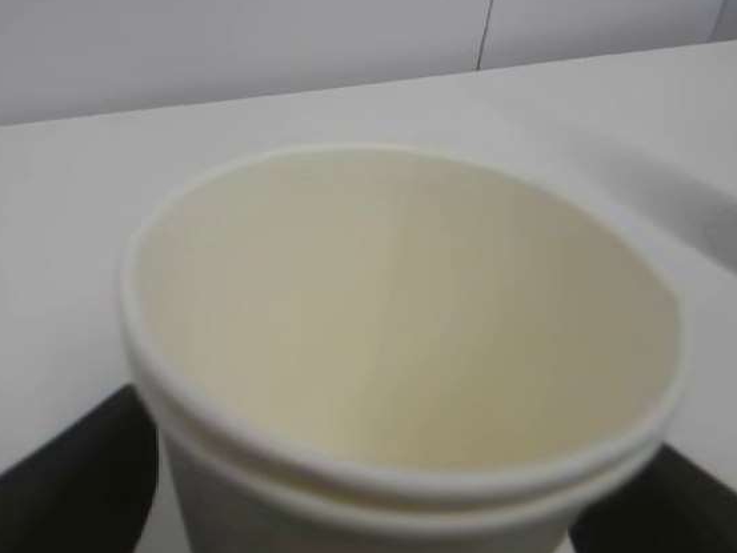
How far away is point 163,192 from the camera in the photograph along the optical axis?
254 mm

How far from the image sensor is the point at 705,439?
17.9 centimetres

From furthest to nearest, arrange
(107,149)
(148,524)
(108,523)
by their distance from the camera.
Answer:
(107,149) → (148,524) → (108,523)

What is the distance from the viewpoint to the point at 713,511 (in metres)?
0.084

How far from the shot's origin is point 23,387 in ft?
0.541

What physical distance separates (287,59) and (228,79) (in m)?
0.037

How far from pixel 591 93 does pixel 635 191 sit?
13.5cm

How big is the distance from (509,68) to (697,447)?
1.069 ft

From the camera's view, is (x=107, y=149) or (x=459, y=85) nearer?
(x=107, y=149)

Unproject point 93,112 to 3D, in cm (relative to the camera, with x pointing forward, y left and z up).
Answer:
(32.1, 13.6, 8.1)

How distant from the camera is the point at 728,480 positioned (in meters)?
0.168

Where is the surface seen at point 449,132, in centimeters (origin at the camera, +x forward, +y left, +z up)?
(34.1, -4.3, 7.5)

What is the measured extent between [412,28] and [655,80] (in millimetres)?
175

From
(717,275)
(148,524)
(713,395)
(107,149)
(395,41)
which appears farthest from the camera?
(395,41)

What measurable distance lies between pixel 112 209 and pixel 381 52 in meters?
0.222

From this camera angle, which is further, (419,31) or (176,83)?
(419,31)

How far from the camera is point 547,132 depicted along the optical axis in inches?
14.02

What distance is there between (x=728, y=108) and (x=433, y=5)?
0.197 m

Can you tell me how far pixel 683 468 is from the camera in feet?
0.309

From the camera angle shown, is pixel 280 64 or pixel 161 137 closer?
pixel 161 137

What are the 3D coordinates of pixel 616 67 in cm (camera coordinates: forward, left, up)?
(46.7, -17.6, 14.9)

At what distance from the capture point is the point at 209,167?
27.7 cm

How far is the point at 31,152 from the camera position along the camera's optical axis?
26.9 cm
